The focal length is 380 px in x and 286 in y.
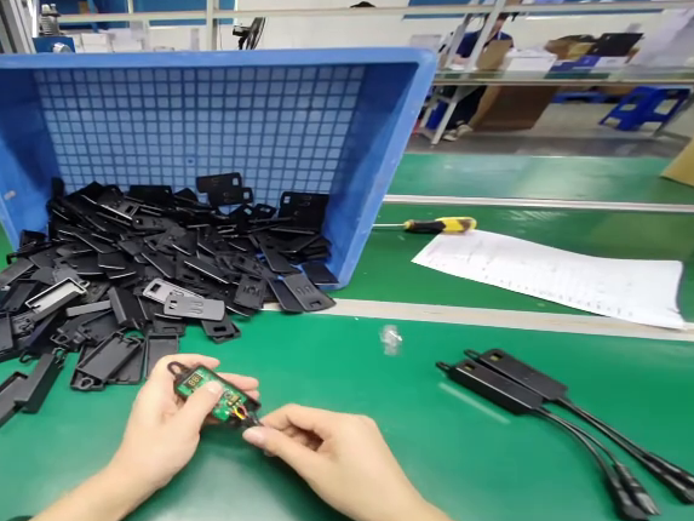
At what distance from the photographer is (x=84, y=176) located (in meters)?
0.53

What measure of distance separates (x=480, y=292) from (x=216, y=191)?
0.43m

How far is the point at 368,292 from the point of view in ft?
1.97

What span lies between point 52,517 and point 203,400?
0.14 meters

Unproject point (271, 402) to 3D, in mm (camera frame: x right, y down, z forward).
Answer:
(-69, 185, 373)

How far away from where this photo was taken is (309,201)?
0.65 meters

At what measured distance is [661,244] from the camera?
130.7cm

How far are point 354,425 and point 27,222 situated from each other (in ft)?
1.70

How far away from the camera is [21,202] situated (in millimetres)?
413

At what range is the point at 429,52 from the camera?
390 mm

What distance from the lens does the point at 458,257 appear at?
74.6cm

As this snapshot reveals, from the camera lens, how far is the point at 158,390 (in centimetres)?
26.0

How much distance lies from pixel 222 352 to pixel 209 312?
6.2 cm

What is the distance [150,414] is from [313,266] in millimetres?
392

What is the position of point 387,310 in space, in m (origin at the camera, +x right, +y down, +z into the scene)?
(0.044, 0.084, 0.545)

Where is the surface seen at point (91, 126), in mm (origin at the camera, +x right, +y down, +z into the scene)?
(-357, -270, 483)

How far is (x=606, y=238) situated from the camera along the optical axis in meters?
1.37
